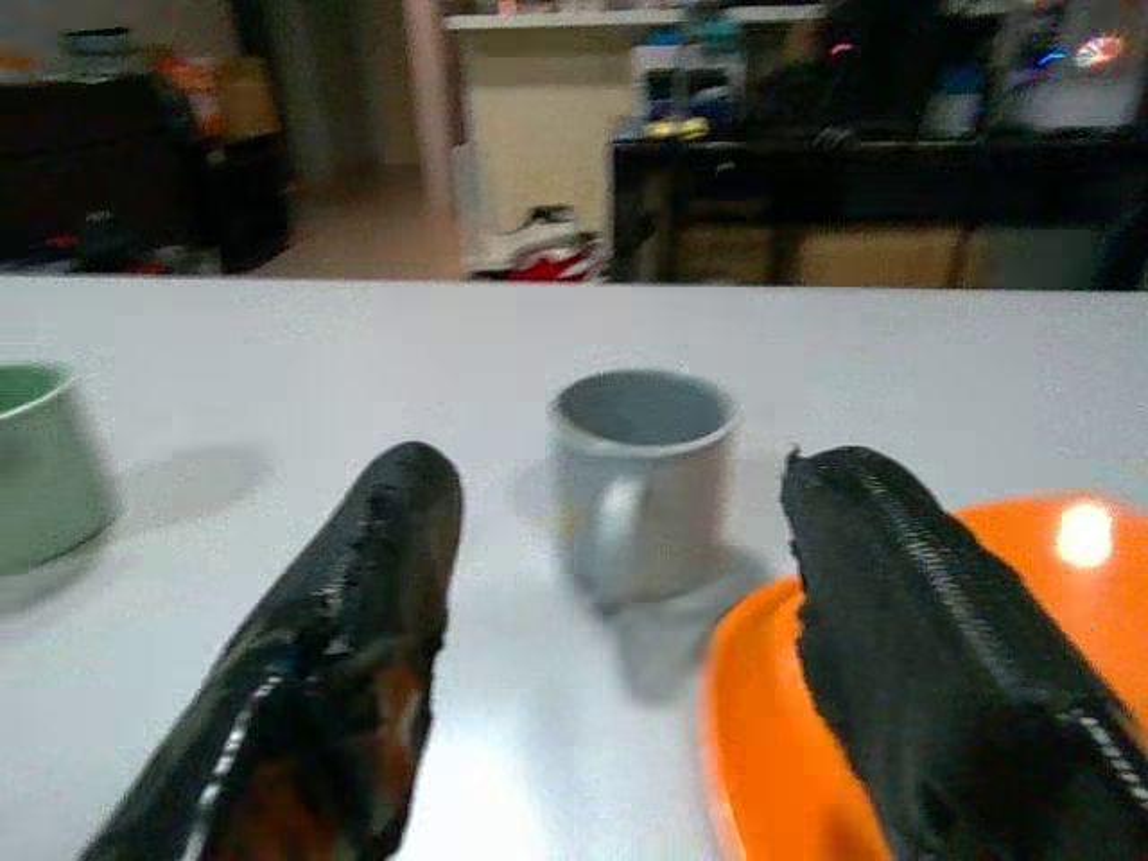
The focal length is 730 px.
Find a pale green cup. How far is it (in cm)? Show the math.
Position in the image: (45, 463)
Endpoints: (58, 366), (58, 558)
Apparent size = 558 - 366 = 192 px
True size ≈ 9.7 cm
Distance = focal length * true size / apparent size = 730 * 9.7 / 192 = 36.9 cm
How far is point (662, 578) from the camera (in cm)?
32.5
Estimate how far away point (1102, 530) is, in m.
0.269
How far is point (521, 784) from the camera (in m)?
0.246
